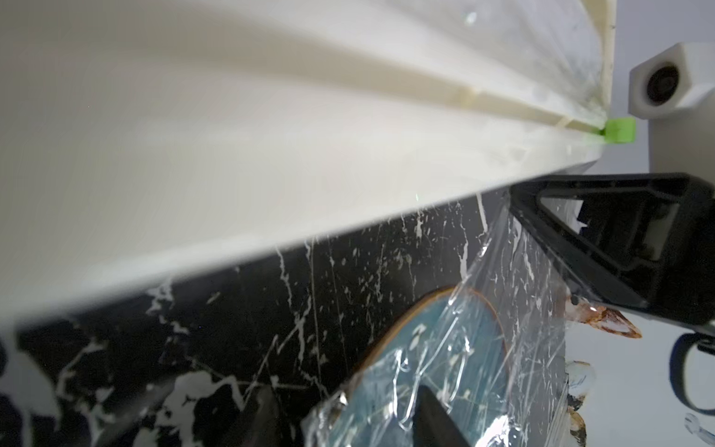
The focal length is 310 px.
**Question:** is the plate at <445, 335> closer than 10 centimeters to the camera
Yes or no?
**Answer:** no

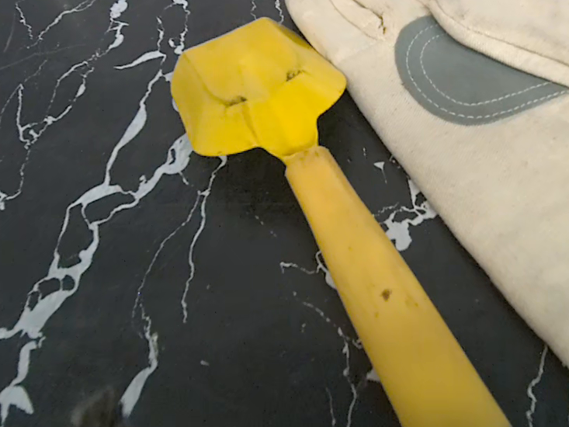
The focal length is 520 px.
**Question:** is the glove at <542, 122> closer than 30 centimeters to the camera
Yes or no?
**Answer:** yes

